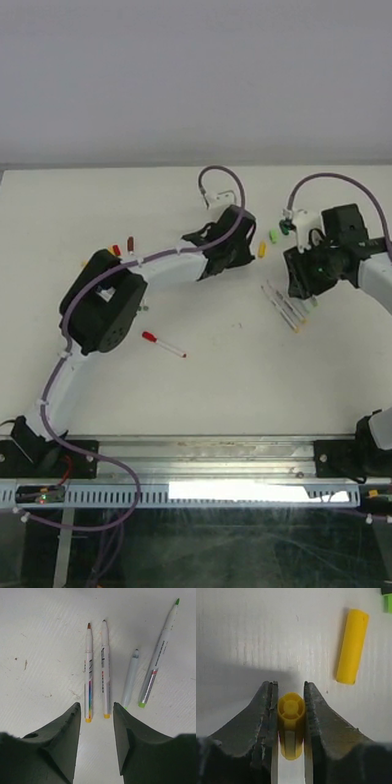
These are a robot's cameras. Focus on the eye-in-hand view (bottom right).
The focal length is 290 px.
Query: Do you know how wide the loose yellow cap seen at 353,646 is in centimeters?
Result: Best guess: 1 centimetre.
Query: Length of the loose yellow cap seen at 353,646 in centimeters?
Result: Estimated 4 centimetres.
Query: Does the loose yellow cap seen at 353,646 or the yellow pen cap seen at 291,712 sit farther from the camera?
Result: It would be the loose yellow cap.
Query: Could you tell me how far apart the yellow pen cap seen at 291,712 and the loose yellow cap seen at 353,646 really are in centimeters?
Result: roughly 6 centimetres
